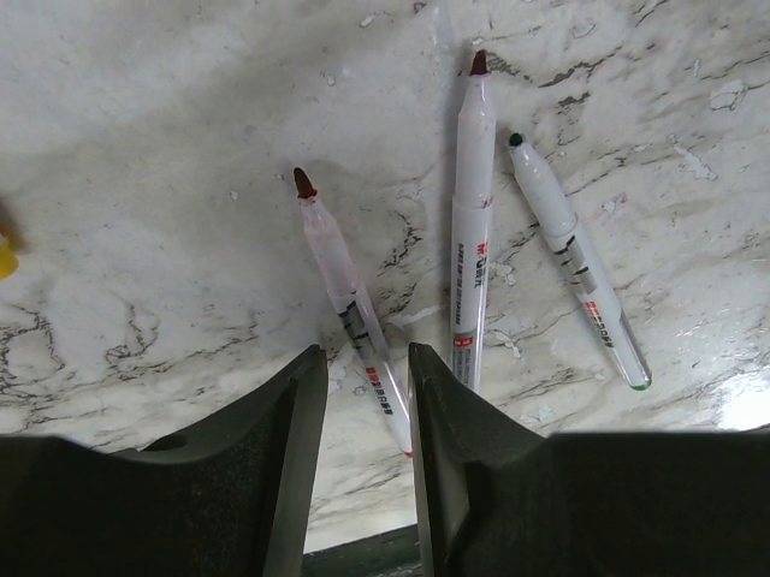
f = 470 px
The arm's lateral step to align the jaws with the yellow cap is 8 centimeters left.
